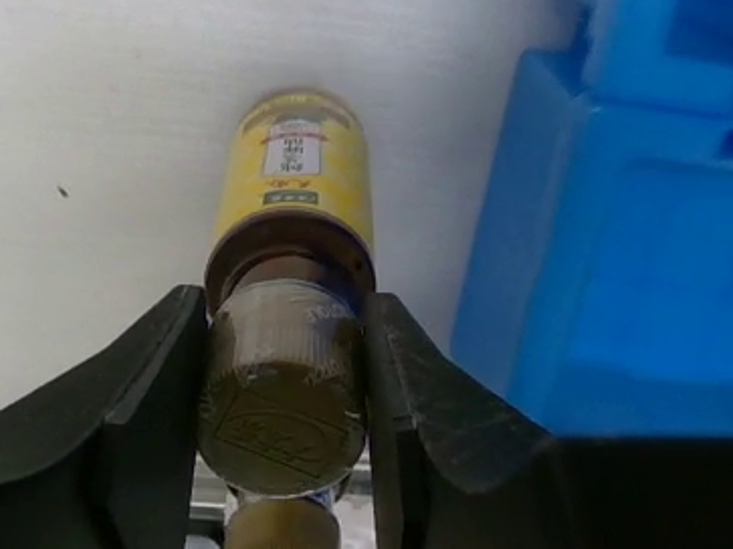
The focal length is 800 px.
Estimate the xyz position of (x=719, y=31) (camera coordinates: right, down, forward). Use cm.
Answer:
(9.3, -6.4, 21.1)

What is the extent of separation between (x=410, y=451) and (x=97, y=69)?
234 millimetres

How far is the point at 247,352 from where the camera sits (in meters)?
0.127

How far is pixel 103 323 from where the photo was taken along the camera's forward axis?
0.323 meters

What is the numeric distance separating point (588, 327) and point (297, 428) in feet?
0.736

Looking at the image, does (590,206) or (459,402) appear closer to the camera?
(459,402)

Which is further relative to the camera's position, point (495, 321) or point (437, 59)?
point (437, 59)

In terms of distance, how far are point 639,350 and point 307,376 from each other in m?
0.242

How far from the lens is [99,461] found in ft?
0.230

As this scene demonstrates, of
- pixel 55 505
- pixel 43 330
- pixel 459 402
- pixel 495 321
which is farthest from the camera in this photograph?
pixel 43 330

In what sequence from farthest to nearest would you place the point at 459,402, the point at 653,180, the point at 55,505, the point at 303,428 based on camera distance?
1. the point at 653,180
2. the point at 303,428
3. the point at 459,402
4. the point at 55,505

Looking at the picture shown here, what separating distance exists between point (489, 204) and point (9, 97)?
17.9cm

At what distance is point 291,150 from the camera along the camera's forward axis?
0.629 feet

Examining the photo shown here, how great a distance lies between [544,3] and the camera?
0.267m

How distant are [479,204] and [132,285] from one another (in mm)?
141

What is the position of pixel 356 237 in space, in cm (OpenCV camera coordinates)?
(-0.2, -0.8, 16.5)

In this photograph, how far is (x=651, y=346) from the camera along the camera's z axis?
334mm

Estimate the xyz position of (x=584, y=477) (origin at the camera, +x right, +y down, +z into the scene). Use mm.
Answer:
(9, 8, 34)

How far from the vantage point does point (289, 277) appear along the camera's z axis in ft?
0.483

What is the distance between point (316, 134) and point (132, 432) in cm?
13.2

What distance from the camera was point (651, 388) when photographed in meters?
0.333

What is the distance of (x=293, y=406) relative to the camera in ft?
0.413

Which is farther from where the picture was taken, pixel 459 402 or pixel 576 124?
pixel 576 124
